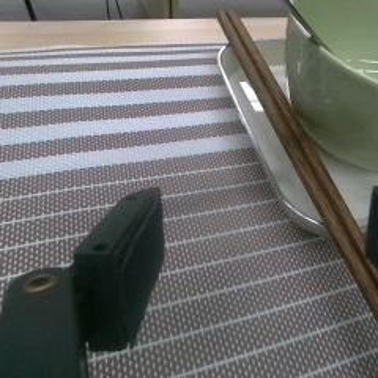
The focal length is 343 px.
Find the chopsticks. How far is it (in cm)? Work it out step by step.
Location: (309, 175)
Edges: (314, 204), (337, 191)
Size in pixels = √((337 - 314)² + (204 - 191)²) = 26 px
Physical size ≈ 1.2 cm
Depth = focal length · physical size / size in pixels = 343 · 1.2 / 26 = 15.8 cm
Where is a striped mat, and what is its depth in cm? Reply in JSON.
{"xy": [59, 180], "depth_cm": 16.2}
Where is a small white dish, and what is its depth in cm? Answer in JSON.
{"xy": [309, 210], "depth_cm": 16.4}
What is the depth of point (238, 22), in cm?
22.6
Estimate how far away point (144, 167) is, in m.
0.173
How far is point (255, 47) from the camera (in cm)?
21.1
